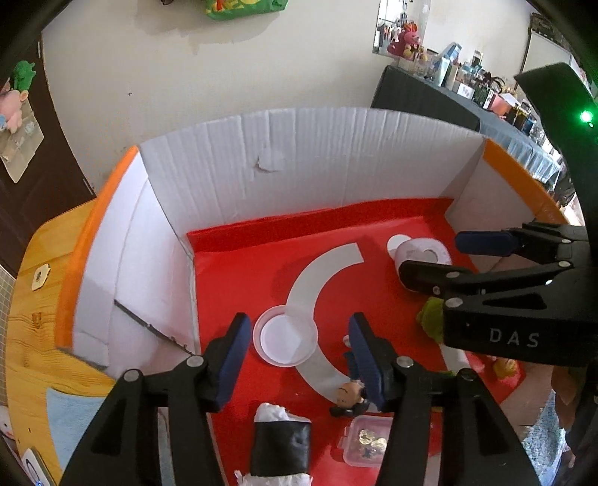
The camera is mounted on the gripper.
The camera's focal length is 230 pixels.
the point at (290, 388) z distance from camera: 0.129 meters.
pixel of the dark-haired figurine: (350, 398)
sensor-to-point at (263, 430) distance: 0.097 meters.
